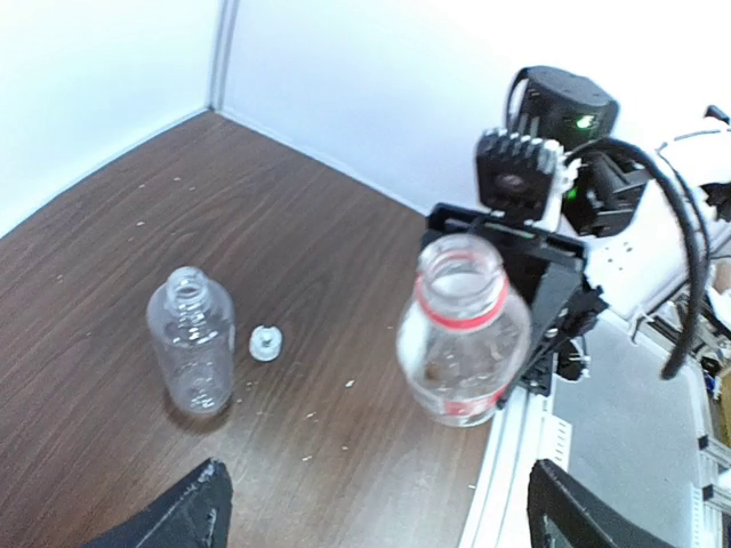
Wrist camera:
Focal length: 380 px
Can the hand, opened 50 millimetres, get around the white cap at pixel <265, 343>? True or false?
true

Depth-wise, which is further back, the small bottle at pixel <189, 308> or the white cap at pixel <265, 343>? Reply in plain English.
Looks like the white cap.

